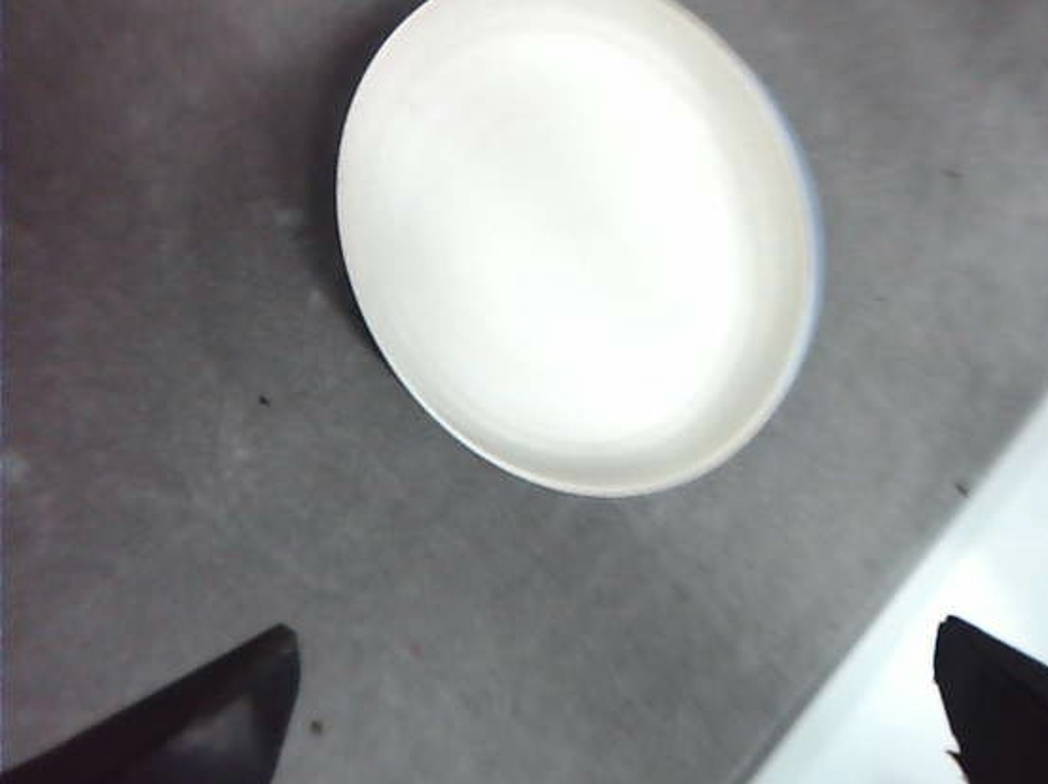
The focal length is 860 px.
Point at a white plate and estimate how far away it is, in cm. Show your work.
Position in the image: (578, 218)
Opposite edges: (342, 239), (819, 239)
Apparent size = 819 - 342 = 477 px
Real size ~ 20.3 cm
Distance = focal length * real size / apparent size = 860 * 20.3 / 477 = 36.6 cm
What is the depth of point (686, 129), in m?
0.383
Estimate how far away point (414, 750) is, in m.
0.330
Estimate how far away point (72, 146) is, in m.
0.296
